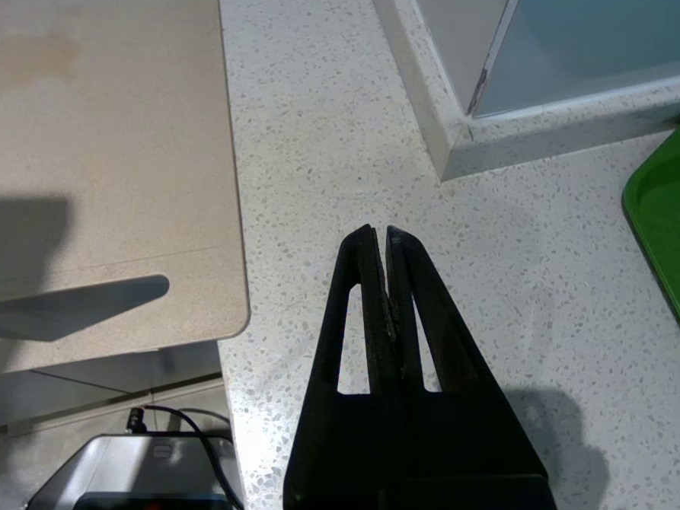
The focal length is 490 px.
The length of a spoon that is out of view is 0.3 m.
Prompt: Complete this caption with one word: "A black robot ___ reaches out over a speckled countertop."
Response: Gripper

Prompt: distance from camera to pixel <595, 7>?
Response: Around 10.4 inches

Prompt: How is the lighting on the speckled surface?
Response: The surface is lit unevenly, with a bright glare near the bottom and some soft shadows.

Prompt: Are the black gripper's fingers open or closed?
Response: The gripper is closed or very nearly closed, with its fingertips almost touching.

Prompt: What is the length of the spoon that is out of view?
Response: The spoon is 0.3 m long.

